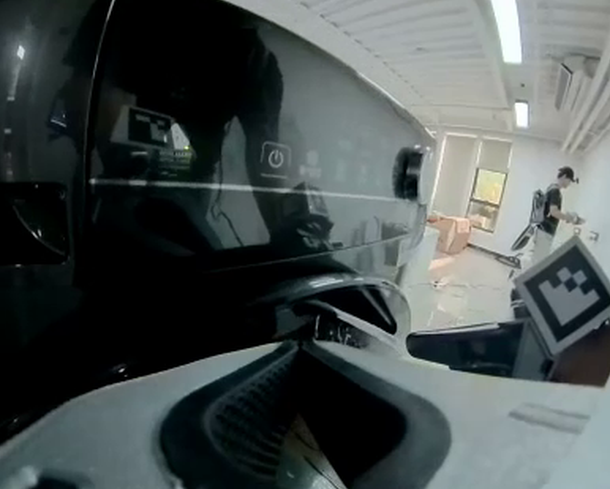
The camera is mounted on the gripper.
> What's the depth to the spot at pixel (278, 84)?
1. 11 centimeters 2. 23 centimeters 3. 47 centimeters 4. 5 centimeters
1.
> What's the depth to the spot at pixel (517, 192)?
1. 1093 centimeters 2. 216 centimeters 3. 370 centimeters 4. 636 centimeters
3.
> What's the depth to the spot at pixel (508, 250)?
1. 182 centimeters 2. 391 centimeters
2.
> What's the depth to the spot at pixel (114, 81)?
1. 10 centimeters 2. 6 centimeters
2.
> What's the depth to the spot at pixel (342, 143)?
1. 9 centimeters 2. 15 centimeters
2.
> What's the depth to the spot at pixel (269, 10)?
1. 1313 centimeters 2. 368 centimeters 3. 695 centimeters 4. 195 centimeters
4.
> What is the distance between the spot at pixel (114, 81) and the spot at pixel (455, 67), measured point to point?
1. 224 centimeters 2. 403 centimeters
2.
